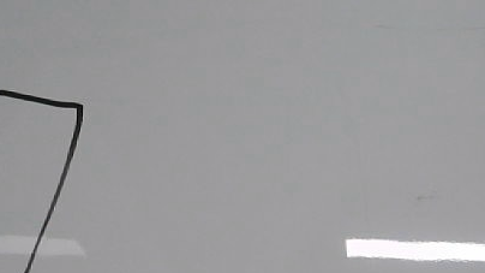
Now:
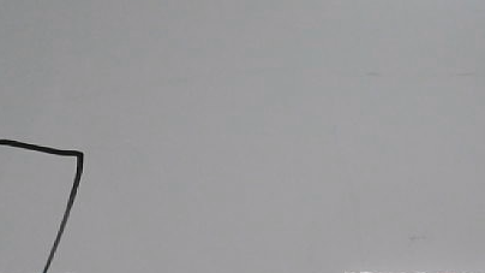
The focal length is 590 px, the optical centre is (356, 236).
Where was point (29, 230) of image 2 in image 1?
[28, 183]
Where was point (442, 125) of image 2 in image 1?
[452, 81]
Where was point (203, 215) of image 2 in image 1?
[205, 171]
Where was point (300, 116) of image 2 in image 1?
[306, 69]
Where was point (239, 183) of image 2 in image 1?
[242, 138]
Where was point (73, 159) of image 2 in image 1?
[72, 111]
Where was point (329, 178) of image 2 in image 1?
[335, 135]
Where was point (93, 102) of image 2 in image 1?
[92, 52]
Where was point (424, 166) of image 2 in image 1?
[433, 124]
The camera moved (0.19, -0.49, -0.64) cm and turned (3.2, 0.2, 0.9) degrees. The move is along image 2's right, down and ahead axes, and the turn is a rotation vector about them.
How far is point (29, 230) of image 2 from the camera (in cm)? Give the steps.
Match in image 1: (28, 183)
Lens distortion: small
Without the rotation = (28, 183) rotated by (-3.2, -0.2, -0.9) degrees = (26, 221)
Shift in y = 221 - 230 = -9 px, too small to triangulate
Estimated depth ~ 35.5 cm
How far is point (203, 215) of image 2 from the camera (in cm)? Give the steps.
Match in image 1: (205, 171)
Lens distortion: small
Without the rotation = (205, 171) rotated by (-3.2, -0.2, -0.9) degrees = (203, 207)
Shift in y = 207 - 215 = -8 px, too small to triangulate
Estimated depth ~ 35.0 cm
